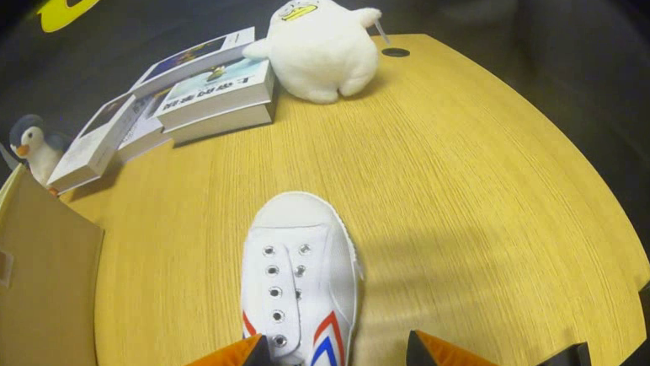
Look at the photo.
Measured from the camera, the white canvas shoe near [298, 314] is 14.9 centimetres away.
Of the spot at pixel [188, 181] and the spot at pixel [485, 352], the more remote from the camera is the spot at pixel [188, 181].
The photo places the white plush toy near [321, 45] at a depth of 31.9 centimetres.
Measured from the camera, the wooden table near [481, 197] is 23.9 centimetres away.
